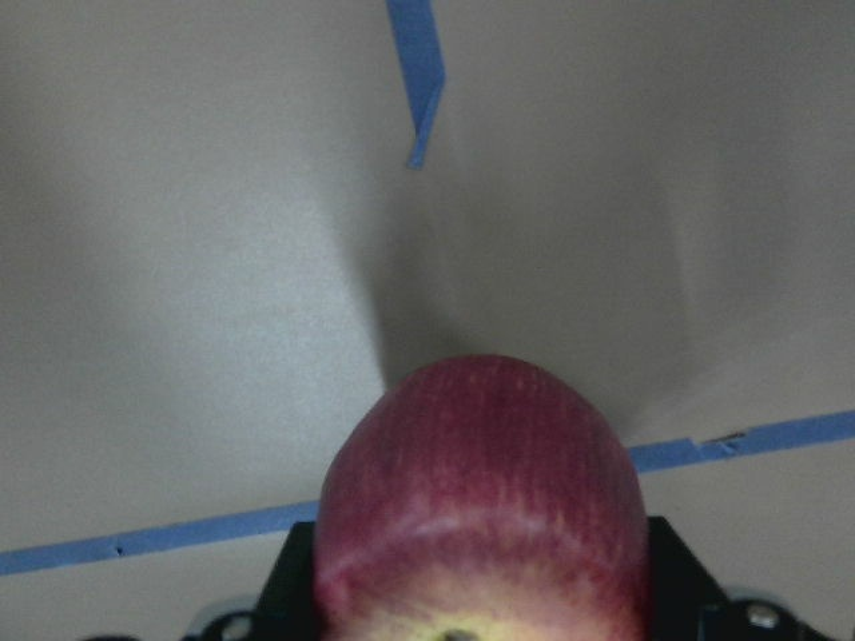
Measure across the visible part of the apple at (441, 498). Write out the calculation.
Real span ≈ 6.4 cm
Endpoints: (321, 498), (640, 498)
Apparent span = 640 − 321 = 319 px
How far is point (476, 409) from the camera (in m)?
0.123
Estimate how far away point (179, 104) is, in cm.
15.1
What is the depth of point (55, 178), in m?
0.161
